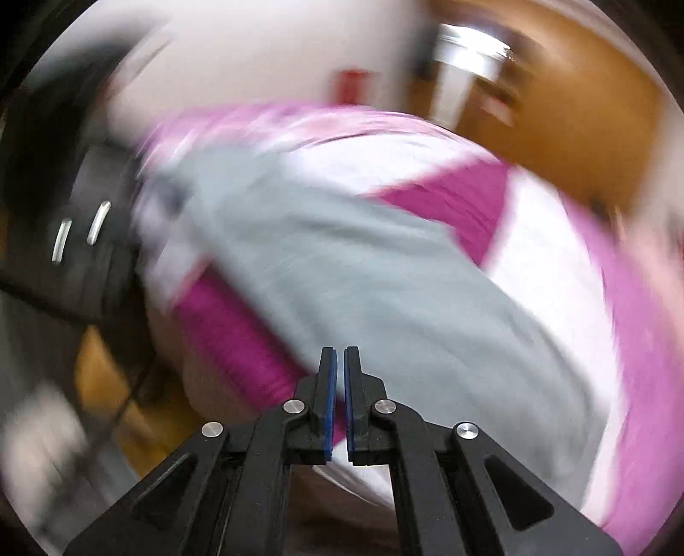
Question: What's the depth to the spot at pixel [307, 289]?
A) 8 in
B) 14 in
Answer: A)

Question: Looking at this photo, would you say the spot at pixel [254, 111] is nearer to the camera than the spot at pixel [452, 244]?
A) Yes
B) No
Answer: B)

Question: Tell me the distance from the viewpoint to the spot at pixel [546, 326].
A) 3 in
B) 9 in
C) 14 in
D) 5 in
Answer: B)

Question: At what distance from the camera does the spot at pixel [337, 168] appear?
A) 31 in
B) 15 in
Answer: B)

